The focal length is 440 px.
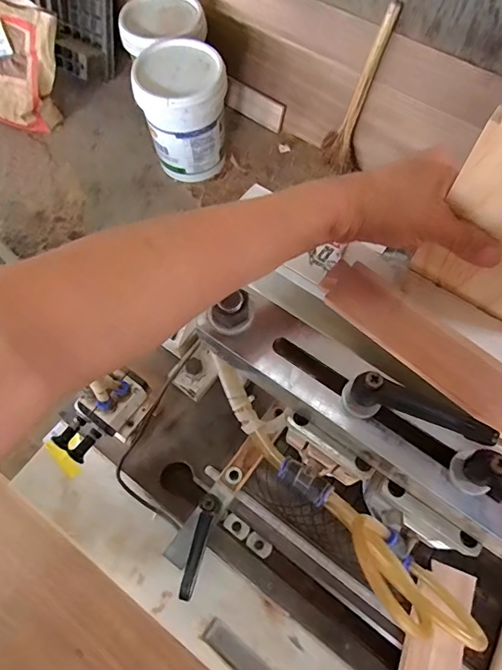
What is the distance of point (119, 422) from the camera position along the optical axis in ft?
1.580

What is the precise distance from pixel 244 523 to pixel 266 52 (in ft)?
5.710

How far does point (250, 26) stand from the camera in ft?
5.319

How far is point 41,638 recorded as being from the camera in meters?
0.439

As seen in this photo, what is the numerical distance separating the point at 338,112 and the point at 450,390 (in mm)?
1594

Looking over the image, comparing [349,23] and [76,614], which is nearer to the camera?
[76,614]

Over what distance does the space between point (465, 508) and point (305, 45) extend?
1720 millimetres

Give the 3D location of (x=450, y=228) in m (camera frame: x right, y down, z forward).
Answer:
(0.133, -0.071, 0.294)

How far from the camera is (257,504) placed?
0.474m

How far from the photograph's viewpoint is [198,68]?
56.98 inches

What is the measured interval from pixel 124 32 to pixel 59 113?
0.423m

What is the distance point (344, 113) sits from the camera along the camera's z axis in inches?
64.07

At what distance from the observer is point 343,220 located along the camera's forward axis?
0.945 ft

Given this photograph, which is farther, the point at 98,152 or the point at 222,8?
the point at 98,152

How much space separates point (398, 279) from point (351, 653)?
13.86 inches

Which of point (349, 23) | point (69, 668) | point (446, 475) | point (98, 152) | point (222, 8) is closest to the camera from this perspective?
point (446, 475)

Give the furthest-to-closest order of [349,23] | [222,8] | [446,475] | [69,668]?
[222,8], [349,23], [69,668], [446,475]

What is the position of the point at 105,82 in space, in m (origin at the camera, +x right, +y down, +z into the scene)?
(-0.613, -1.062, 1.861)

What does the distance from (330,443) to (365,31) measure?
1.542 metres

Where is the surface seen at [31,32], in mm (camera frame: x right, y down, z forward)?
(-756, -1041, 1525)

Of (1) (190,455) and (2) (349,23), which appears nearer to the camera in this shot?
(1) (190,455)

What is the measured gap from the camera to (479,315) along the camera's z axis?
359 mm

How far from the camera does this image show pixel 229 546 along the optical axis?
45.3cm
